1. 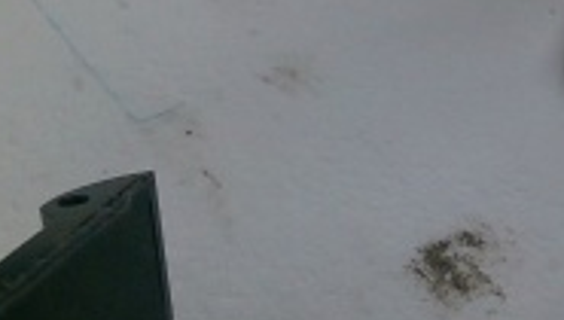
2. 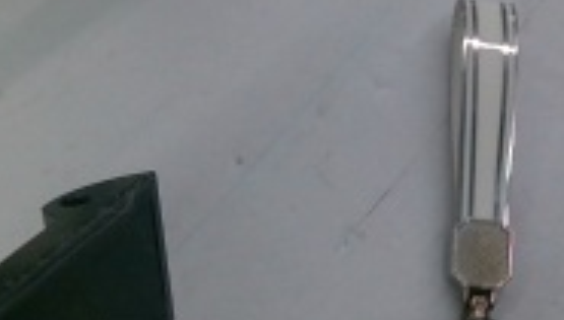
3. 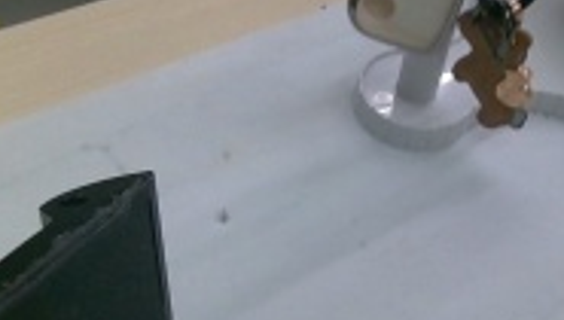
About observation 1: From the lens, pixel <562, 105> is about 19.6 centimetres away.
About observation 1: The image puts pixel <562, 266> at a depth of 16.0 centimetres.
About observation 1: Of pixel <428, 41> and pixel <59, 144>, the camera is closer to pixel <59, 144>.
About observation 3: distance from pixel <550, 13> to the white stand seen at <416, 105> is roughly 11.7 centimetres
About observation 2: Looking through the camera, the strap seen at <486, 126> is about 17.8 centimetres away.
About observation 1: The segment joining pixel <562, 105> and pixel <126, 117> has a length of 12.7 centimetres.
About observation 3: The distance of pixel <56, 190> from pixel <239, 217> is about 7.3 centimetres.
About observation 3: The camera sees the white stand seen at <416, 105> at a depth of 31.0 centimetres.
